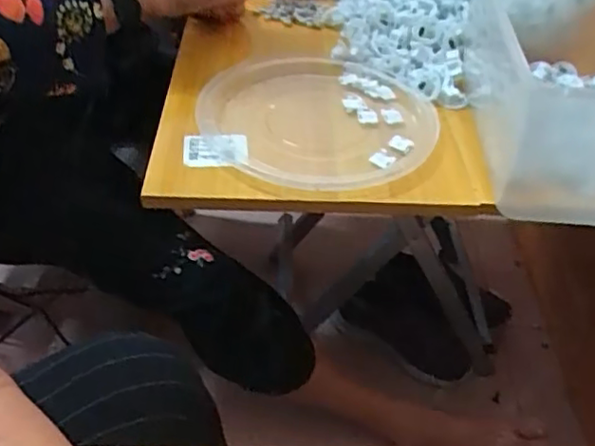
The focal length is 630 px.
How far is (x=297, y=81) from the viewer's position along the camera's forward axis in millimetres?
683

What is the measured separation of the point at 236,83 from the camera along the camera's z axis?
686 mm

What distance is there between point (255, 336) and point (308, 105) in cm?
27.9

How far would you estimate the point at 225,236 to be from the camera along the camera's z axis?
1.15 meters

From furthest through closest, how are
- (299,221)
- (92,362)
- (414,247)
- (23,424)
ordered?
(299,221) → (414,247) → (92,362) → (23,424)

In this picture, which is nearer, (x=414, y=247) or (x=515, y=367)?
(x=414, y=247)

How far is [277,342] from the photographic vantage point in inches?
29.50

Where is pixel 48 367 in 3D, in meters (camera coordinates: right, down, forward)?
(-0.168, 0.098, 0.431)

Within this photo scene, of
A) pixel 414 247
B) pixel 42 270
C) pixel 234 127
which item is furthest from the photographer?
pixel 42 270

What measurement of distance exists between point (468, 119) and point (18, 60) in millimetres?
444

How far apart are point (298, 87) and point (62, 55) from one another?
0.782 ft

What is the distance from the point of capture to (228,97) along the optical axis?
679 mm

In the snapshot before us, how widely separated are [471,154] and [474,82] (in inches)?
4.51

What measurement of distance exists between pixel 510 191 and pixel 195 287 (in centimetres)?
36.3

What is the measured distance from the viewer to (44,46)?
0.59 metres

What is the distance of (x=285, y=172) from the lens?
0.55 meters

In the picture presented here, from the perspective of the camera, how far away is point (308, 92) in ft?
2.22

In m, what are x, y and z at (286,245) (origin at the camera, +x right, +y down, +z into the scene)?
(-0.020, 0.039, 1.097)

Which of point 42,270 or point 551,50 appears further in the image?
point 42,270

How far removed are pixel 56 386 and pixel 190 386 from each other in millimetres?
88

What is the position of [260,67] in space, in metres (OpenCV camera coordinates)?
(-0.040, -0.170, 0.688)

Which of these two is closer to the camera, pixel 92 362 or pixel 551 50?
pixel 92 362

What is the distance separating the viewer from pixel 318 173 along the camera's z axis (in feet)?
1.82
